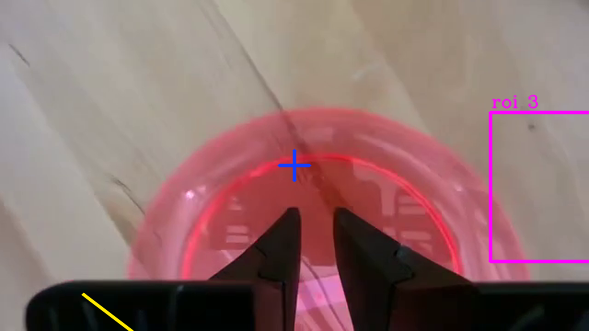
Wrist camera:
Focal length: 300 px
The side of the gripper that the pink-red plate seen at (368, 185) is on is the right.
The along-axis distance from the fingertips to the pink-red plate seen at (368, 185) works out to 0.027 m.
